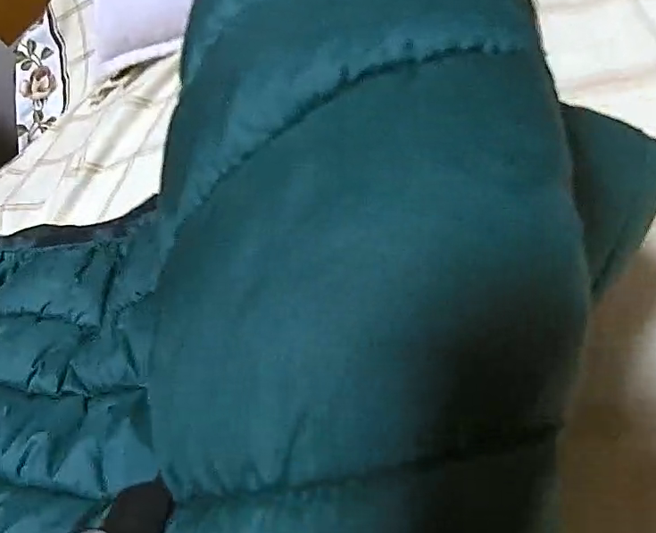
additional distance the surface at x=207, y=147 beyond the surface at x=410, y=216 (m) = 0.03
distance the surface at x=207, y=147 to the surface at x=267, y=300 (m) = 0.03
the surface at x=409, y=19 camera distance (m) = 0.08
